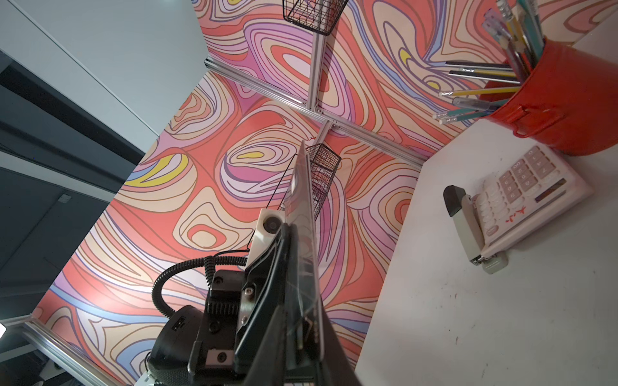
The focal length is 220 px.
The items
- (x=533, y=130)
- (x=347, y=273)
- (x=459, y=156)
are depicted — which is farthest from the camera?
(x=347, y=273)

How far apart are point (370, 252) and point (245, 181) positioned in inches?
19.34

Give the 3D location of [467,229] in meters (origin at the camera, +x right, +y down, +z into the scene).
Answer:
(0.265, 0.054, 0.333)

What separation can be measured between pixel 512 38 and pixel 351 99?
541mm

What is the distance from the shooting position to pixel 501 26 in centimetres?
22.6

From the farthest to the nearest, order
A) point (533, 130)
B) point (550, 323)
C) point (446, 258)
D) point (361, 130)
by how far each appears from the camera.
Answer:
point (361, 130) → point (446, 258) → point (533, 130) → point (550, 323)

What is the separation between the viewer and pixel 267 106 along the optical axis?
0.88 metres

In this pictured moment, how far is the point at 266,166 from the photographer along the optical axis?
0.81 metres

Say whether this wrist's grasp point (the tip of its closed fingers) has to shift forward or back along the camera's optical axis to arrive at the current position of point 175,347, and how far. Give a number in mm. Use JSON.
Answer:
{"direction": "forward", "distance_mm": 104}

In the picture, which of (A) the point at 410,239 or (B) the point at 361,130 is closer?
(A) the point at 410,239

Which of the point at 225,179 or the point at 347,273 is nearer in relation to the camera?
the point at 347,273

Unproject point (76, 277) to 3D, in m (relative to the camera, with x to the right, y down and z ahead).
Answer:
(-0.705, 0.254, 0.692)

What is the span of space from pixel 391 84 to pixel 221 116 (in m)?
0.63

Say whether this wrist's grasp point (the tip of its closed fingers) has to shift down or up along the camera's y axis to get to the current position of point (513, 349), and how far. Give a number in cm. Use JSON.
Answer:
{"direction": "down", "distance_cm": 11.4}

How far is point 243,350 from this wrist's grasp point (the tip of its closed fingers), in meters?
0.06

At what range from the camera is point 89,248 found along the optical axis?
2.353 ft

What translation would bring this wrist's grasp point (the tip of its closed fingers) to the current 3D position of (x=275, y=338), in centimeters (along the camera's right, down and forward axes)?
(-0.6, -0.5, -2.2)

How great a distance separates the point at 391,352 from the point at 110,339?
2.595 feet

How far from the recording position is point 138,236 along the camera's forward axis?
73.0cm

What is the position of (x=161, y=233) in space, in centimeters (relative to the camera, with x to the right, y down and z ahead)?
(-45.8, 12.9, 73.4)

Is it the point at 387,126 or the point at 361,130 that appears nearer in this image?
the point at 387,126

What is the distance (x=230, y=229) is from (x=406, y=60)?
691 millimetres

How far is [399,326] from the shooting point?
470 millimetres

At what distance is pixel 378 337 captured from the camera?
1.752 feet

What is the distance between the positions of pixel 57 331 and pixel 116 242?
0.904 feet

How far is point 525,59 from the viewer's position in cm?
22.9

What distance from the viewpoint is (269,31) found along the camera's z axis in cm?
67.2
